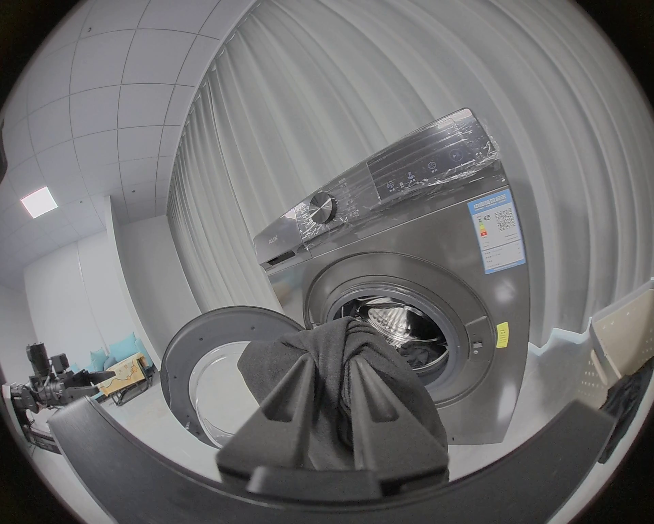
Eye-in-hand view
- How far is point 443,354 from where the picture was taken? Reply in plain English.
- It's roughly 36.5 cm from the lens.
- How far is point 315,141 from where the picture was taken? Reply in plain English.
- It's roughly 76.3 cm from the lens.
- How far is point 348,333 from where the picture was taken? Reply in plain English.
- It's roughly 10.0 cm from the lens.
